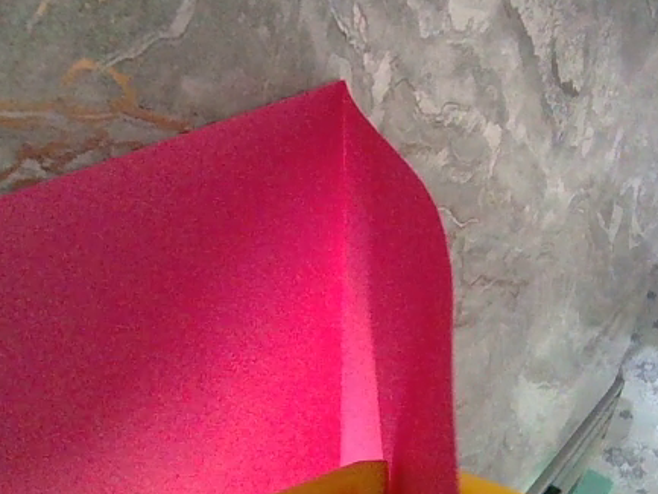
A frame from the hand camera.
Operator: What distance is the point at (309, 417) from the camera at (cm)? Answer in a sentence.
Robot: The camera sees the point at (309, 417) at a depth of 12.8 centimetres.
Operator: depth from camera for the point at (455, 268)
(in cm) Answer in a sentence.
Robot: The point at (455, 268) has a depth from the camera of 18.0 centimetres.
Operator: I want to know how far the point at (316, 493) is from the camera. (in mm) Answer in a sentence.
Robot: Seen from the camera, the point at (316, 493) lies at a depth of 77 millimetres.
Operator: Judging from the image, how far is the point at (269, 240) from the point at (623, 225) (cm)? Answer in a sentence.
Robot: The direct distance between the point at (269, 240) and the point at (623, 225) works out to 31.0 centimetres.
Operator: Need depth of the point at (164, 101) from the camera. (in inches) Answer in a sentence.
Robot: Seen from the camera, the point at (164, 101) lies at a depth of 3.4 inches.
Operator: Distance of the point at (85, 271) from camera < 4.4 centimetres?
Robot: No
